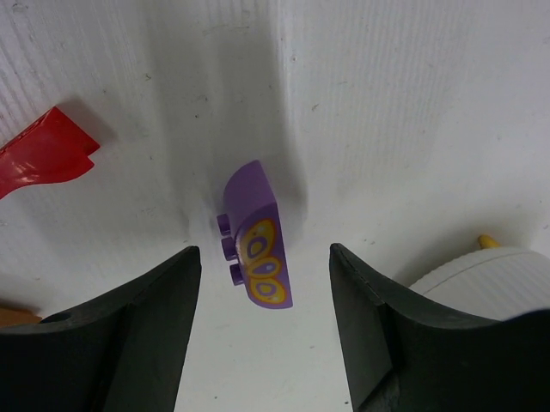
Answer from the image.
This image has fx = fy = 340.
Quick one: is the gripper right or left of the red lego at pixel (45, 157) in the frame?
right
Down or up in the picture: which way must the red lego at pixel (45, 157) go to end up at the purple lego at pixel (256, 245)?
down
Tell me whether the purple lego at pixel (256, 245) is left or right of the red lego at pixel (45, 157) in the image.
right
